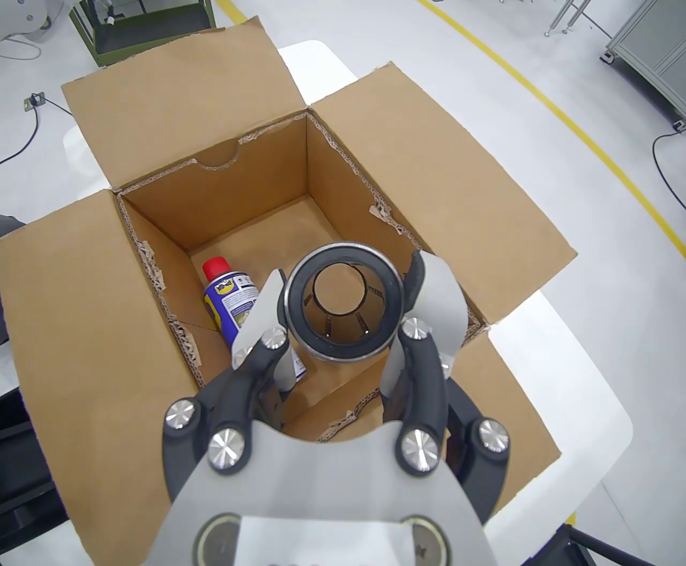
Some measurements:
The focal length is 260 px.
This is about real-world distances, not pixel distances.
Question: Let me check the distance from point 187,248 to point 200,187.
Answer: About 12.0 centimeters

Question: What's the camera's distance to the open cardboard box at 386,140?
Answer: About 27.3 centimeters

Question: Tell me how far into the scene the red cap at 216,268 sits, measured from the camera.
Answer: About 33.6 centimeters

